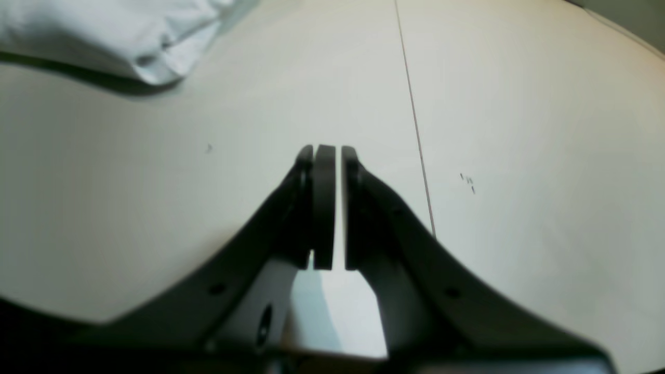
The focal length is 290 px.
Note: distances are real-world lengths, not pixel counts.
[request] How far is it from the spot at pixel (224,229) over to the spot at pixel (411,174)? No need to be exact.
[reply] 126 millimeters
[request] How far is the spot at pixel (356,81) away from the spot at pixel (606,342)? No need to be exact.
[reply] 241 millimeters
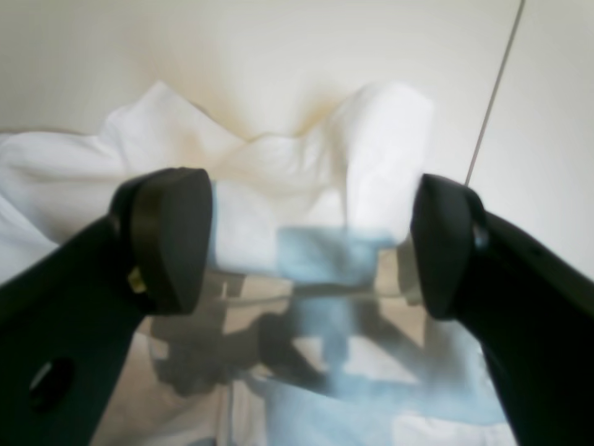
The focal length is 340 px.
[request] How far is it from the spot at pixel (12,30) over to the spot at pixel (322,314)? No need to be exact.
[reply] 243 millimeters
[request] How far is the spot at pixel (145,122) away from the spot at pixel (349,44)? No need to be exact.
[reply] 116 millimeters
